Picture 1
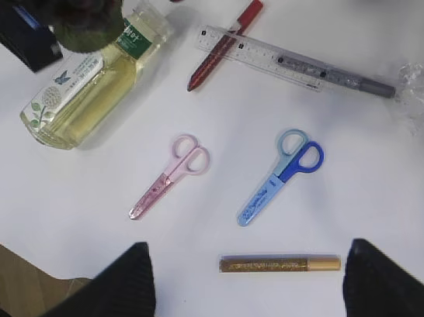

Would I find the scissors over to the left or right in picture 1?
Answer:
right
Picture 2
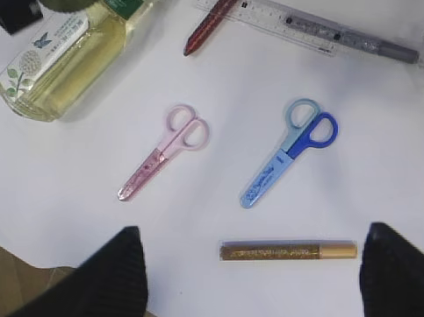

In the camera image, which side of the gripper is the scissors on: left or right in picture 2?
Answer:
right
